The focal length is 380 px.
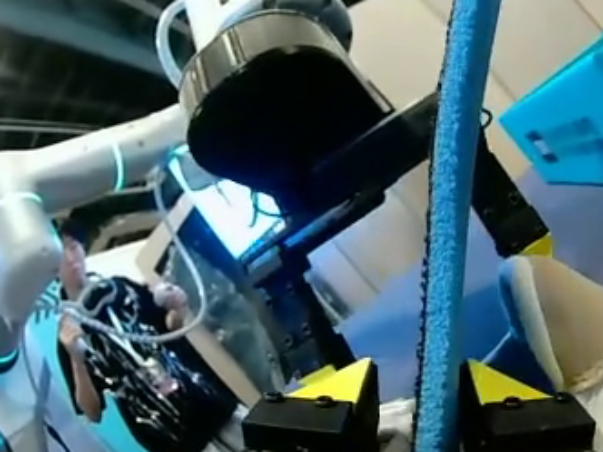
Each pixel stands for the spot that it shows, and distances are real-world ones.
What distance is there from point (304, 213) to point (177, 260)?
262.5 cm

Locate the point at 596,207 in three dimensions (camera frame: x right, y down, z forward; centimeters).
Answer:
(31.4, -2.0, 32.2)

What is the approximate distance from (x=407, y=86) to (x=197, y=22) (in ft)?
5.98

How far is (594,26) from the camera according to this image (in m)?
1.57

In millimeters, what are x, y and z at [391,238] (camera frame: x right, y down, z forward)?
(457, 65, 1911)

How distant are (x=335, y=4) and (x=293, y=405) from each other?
20.1 cm

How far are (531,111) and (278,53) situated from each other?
0.42 m

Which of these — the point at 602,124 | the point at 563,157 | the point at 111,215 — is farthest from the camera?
the point at 111,215

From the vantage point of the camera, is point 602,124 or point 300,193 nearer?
point 300,193

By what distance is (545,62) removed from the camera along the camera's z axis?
1.72 metres

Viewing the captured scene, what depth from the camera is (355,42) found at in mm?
1858

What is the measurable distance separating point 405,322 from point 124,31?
5.20 m

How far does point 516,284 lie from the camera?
0.09 metres

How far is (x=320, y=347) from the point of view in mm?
169

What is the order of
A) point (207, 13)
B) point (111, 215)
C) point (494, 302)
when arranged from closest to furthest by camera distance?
1. point (207, 13)
2. point (494, 302)
3. point (111, 215)

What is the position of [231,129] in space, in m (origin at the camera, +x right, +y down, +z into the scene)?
(-0.026, -0.033, 0.132)

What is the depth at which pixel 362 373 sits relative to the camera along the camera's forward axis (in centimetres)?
10.5

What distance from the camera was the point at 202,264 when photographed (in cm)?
258.0

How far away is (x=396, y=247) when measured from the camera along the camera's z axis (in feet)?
6.30

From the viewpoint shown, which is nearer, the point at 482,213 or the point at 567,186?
the point at 482,213

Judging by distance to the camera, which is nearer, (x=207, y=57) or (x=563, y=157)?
(x=207, y=57)

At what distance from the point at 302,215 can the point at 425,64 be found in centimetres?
197.9

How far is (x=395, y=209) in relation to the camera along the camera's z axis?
185.8cm
